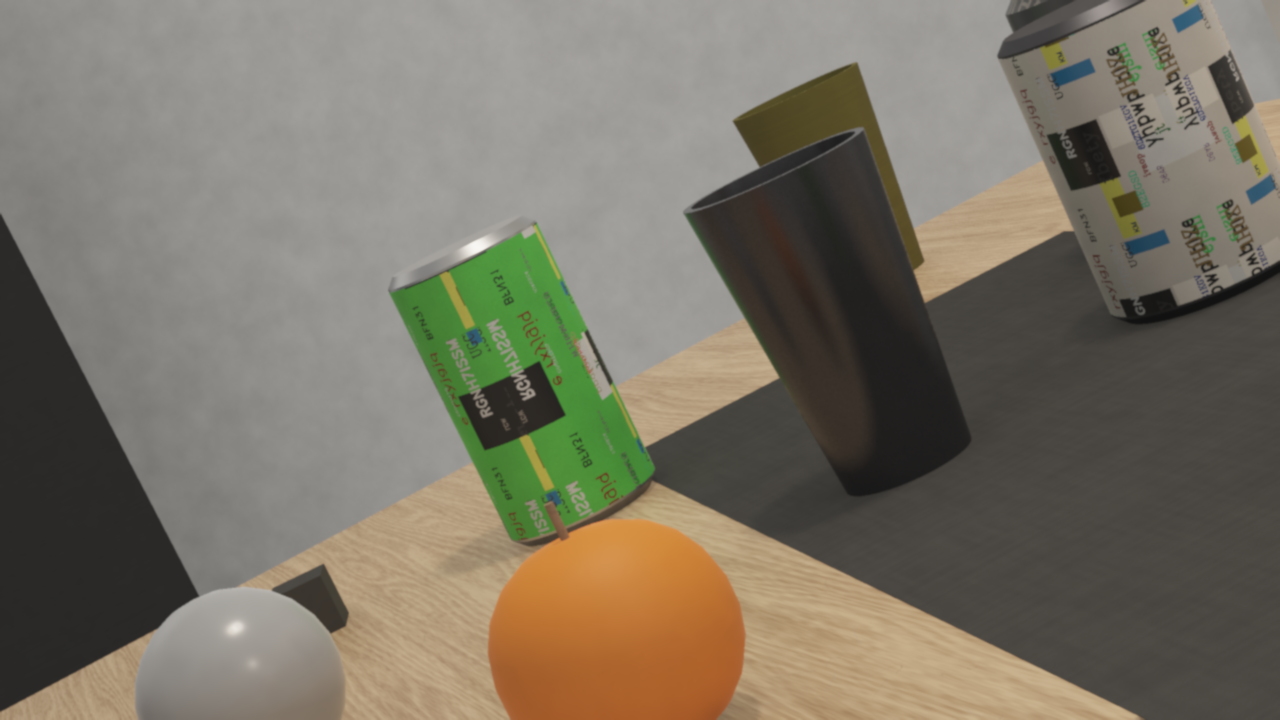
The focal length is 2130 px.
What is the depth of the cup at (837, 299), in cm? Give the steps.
True size ≈ 12.1 cm
Endpoints: (769, 163), (925, 474)
Size in pixels = √((925 − 769)² + (474 − 163)²) = 348 px
Distance from the camera = focal length × true size / size in pixels = 2130 × 12.1 / 348 = 74.1 cm
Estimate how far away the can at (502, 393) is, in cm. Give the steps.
True size ≈ 6.4 cm
Endpoints: (452, 418), (596, 348)
Size in pixels = √((596 − 452)² + (418 − 348)²) = 160 px
Distance from the camera = focal length × true size / size in pixels = 2130 × 6.4 / 160 = 85.2 cm
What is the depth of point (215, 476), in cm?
343.2
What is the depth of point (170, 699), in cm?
65.5
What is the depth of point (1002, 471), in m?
0.654
